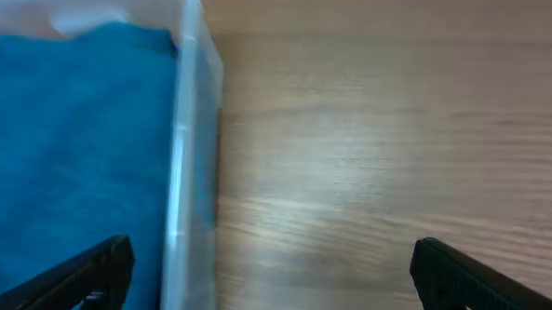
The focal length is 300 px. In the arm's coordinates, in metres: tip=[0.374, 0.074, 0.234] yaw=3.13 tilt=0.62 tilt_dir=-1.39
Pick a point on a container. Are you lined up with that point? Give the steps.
Container: pixel (42, 8)
Spot straight below the gripper: (303, 213)
Offset right in the picture ≈ -0.265 m
Offset up in the picture ≈ 0.211 m
Picture right, in the arm's axes = (cos(yaw), sin(yaw)) = (cos(3.13), sin(3.13)) = (-1.000, 0.012)
Picture up, in the arm's axes = (-sin(yaw), cos(yaw)) = (-0.012, -1.000)
Move = offset right × picture right + offset up × picture up = -0.265 × (-1.000, 0.012) + 0.211 × (-0.012, -1.000) = (0.262, -0.214) m
Goal = tip + move = (0.374, 0.074) + (0.262, -0.214) = (0.636, -0.140) m
Distance to move = √(0.262² + (-0.214)²) = 0.338 m
Lined up (within 0.02 m)? 0.338 ≥ 0.02, so no
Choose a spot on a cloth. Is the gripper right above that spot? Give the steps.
Cloth: pixel (74, 95)
Spot straight below the gripper: (303, 213)
Offset right in the picture ≈ -0.205 m
Offset up in the picture ≈ 0.110 m
Picture right, in the arm's axes = (cos(yaw), sin(yaw)) = (cos(3.13), sin(3.13)) = (-1.000, 0.012)
Picture up, in the arm's axes = (-sin(yaw), cos(yaw)) = (-0.012, -1.000)
Move = offset right × picture right + offset up × picture up = -0.205 × (-1.000, 0.012) + 0.110 × (-0.012, -1.000) = (0.204, -0.112) m
Goal = tip + move = (0.374, 0.074) + (0.204, -0.112) = (0.578, -0.038) m
Distance to move = √(0.204² + (-0.112)²) = 0.233 m
Lined up (within 0.02 m)? 0.233 ≥ 0.02, so no
